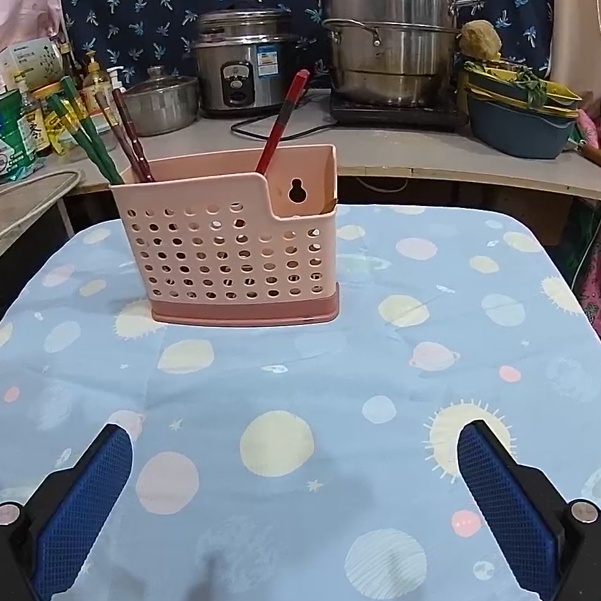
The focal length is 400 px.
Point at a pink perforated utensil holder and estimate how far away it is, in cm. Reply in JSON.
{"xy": [229, 244], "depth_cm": 32.0}
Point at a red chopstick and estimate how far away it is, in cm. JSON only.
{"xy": [301, 77], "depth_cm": 23.1}
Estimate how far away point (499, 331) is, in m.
0.337
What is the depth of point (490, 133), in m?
0.638
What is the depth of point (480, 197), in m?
0.657
